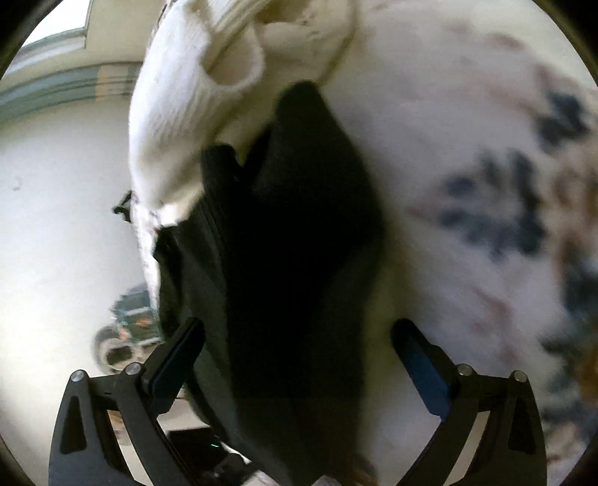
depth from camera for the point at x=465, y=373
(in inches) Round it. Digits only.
2
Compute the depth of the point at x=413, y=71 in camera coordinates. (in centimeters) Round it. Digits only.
6
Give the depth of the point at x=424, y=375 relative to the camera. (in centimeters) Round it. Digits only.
6
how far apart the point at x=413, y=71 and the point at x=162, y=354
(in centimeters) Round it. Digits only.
14
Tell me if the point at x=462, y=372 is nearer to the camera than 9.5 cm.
yes
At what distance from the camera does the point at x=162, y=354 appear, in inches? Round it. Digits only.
3
